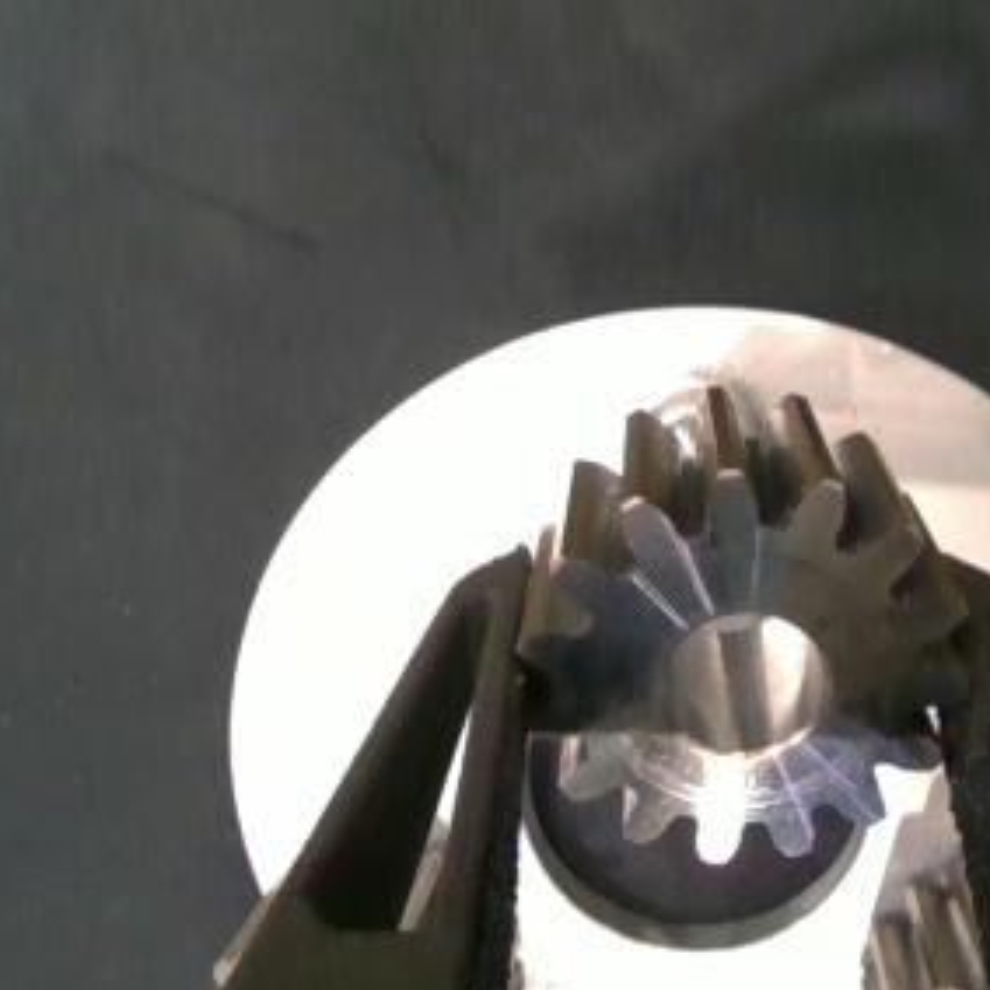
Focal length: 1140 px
How about the gear at column 746, row 606, does it exceed 20 mm across? yes
depth from camera for the gear at column 746, row 606 104 mm
